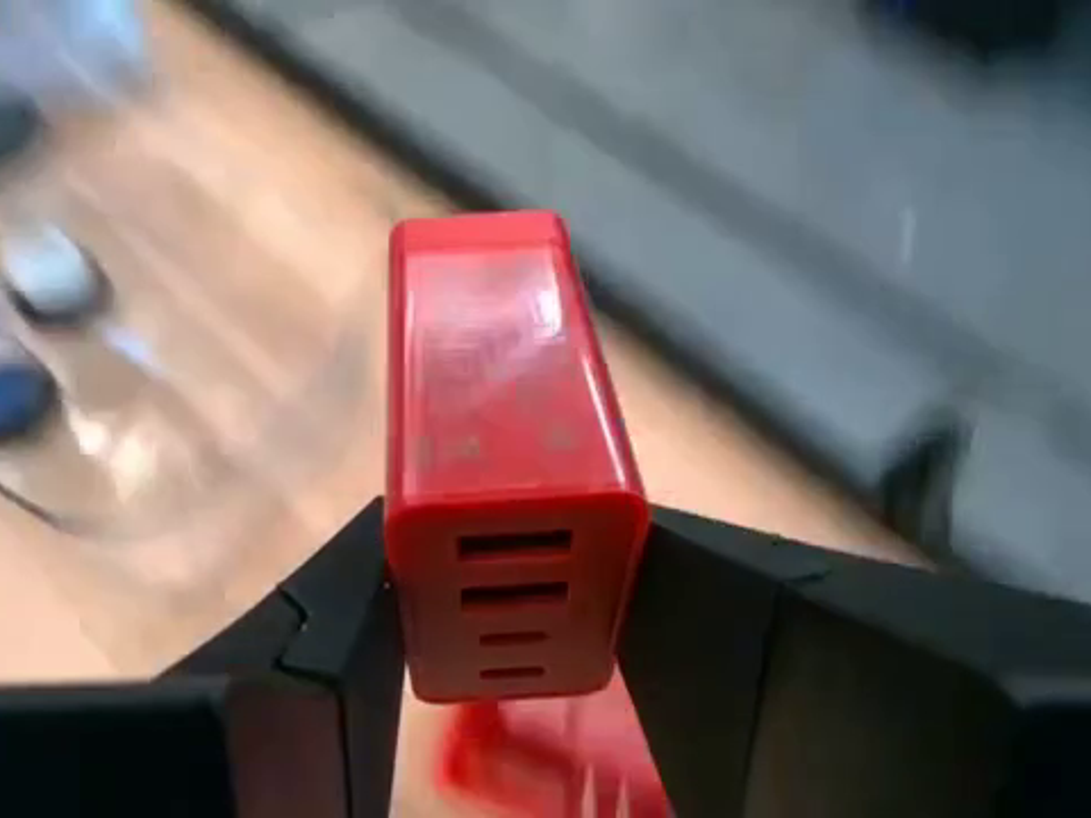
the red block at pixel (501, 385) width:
2.7 cm.
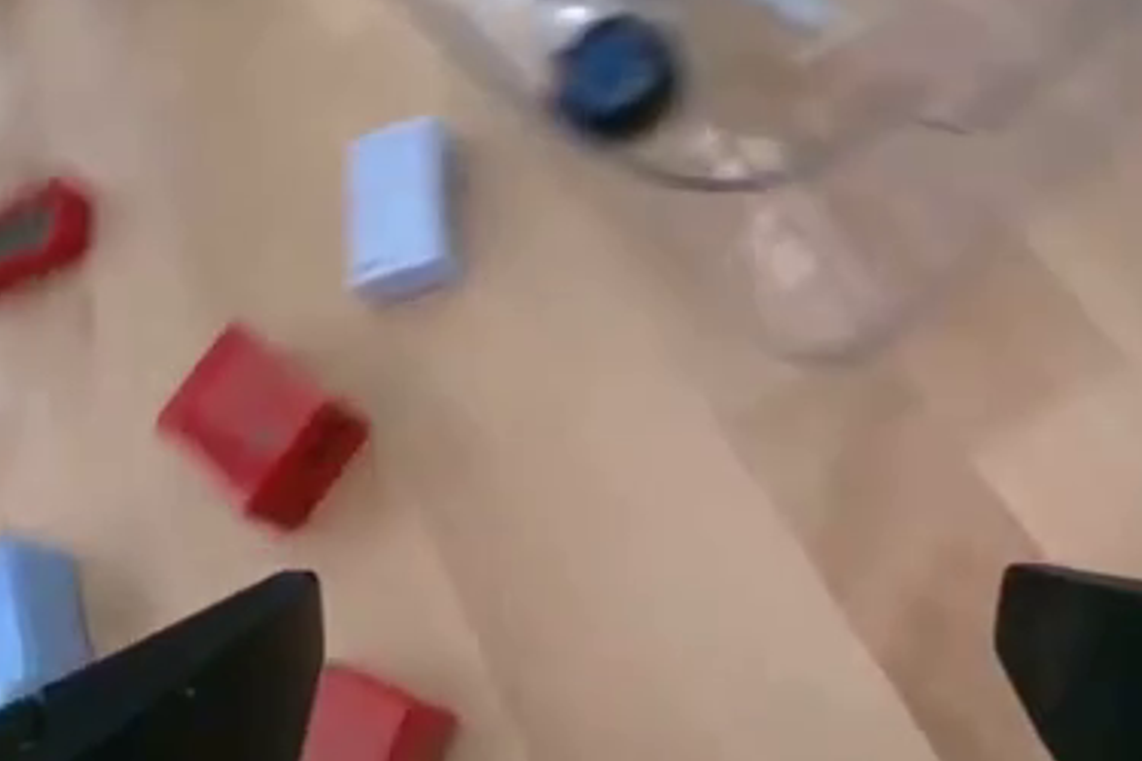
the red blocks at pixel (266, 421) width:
4.0 cm.
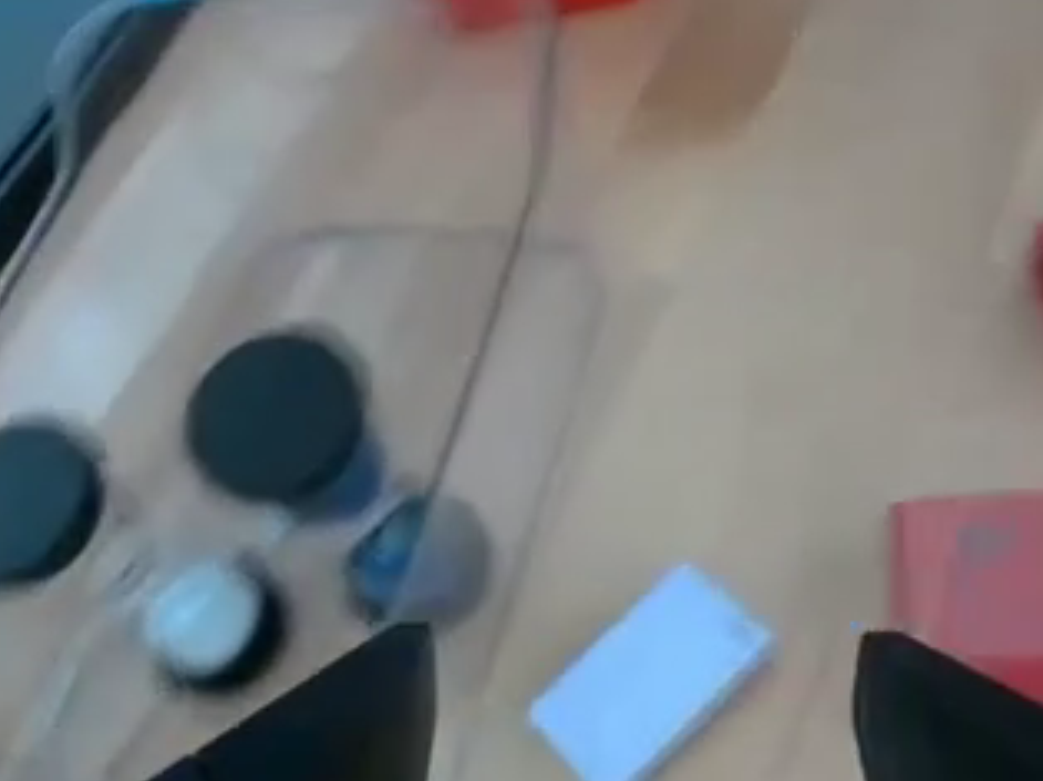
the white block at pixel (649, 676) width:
3.8 cm.
